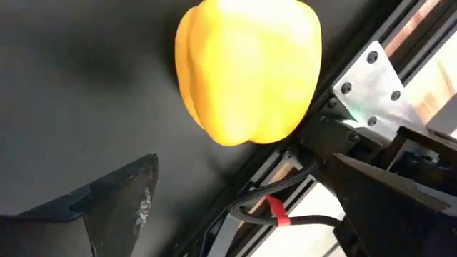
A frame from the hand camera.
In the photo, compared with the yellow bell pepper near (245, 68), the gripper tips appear lower.
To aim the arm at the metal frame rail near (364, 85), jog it 10.3 centimetres to the right and 2.1 centimetres up.
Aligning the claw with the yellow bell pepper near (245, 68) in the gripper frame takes 0.3 centimetres to the left and 4.3 centimetres up.
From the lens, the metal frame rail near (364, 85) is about 19.6 centimetres away.
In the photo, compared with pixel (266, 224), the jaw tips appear higher.
